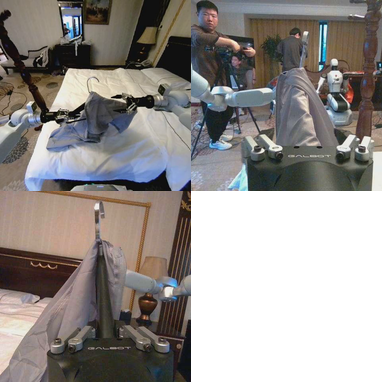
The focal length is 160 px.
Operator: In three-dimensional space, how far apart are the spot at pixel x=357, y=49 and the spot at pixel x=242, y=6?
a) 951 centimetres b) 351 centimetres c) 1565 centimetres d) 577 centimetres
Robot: b) 351 centimetres
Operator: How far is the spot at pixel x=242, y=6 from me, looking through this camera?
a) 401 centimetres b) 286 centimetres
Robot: a) 401 centimetres
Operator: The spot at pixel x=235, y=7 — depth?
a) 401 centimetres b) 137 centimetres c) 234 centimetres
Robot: a) 401 centimetres
